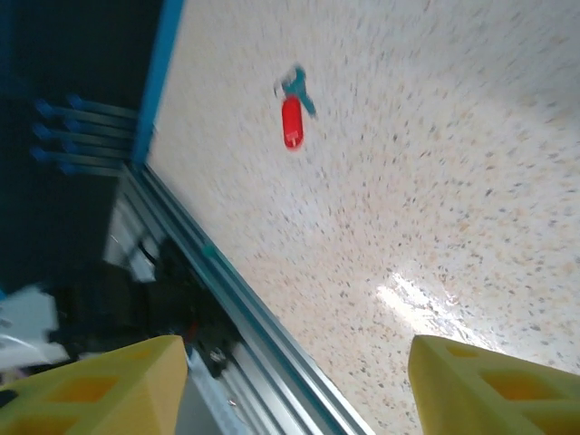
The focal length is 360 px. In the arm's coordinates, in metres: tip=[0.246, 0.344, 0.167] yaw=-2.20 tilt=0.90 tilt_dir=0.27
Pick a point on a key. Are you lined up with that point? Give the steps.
Key: at (290, 122)
Going straight down, the gripper lands at: (488, 289)
Offset right in the picture ≈ -0.158 m
Offset up in the picture ≈ 0.136 m
Picture right, in the arm's axes = (cos(yaw), sin(yaw)) = (cos(-2.20), sin(-2.20)) = (-0.589, -0.808)
Picture up, in the arm's axes = (-sin(yaw), cos(yaw)) = (0.808, -0.589)
Move = offset right × picture right + offset up × picture up = -0.158 × (-0.589, -0.808) + 0.136 × (0.808, -0.589) = (0.203, 0.048) m
Target = tip + move = (0.246, 0.344) + (0.203, 0.048) = (0.449, 0.392) m
Distance to move = √(0.203² + 0.048²) = 0.209 m
Lined up (within 0.02 m)? 0.209 ≥ 0.02, so no
